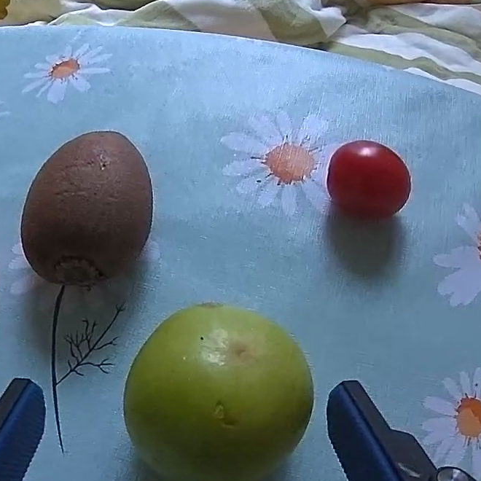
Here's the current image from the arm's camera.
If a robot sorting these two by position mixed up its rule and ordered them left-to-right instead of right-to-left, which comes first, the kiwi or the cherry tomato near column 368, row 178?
the kiwi
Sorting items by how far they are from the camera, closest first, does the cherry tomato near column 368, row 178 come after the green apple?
yes
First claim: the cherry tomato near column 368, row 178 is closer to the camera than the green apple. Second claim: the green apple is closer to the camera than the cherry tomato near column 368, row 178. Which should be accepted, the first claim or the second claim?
the second claim
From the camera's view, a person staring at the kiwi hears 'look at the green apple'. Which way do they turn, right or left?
right
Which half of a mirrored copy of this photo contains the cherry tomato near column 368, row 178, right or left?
left
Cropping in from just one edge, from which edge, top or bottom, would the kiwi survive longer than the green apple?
bottom
